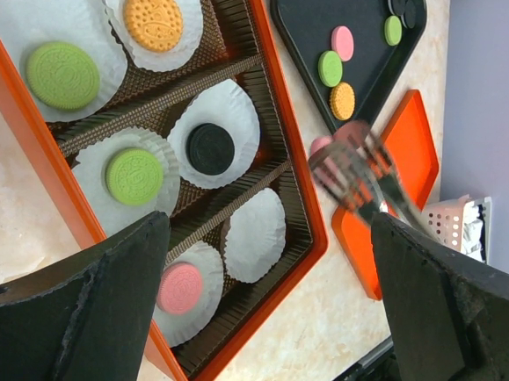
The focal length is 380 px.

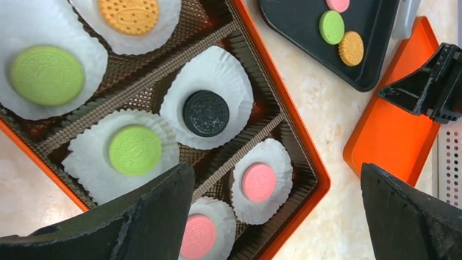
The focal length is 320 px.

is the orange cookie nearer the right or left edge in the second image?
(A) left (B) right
A
